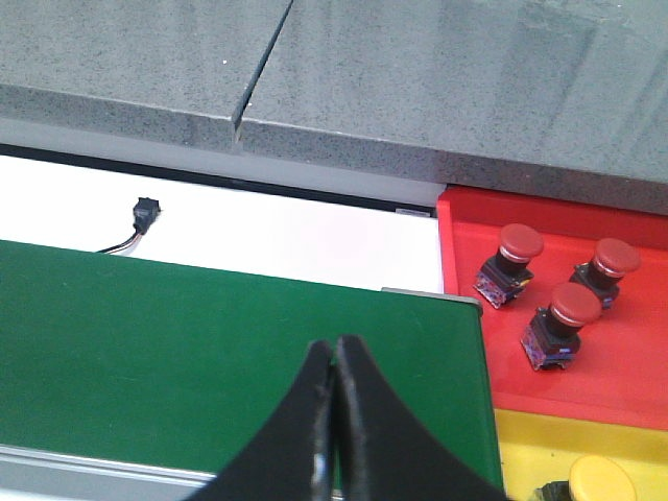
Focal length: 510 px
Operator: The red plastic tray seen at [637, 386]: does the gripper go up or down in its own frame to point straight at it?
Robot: To aim directly at the red plastic tray seen at [637, 386], the end effector must shift, in its own frame, down.
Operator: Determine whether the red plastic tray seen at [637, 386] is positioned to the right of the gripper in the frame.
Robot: Yes.
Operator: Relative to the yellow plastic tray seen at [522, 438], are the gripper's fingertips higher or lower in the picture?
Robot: The gripper's fingertips are higher in the picture.
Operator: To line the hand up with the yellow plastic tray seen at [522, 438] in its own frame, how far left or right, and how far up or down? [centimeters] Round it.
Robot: The gripper should go 14 cm to the right and 20 cm down.
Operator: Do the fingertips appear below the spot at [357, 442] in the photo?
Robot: No.
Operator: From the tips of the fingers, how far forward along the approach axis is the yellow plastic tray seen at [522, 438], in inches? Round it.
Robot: 8 in forward.
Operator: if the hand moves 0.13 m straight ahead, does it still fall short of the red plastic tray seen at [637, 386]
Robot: Yes.
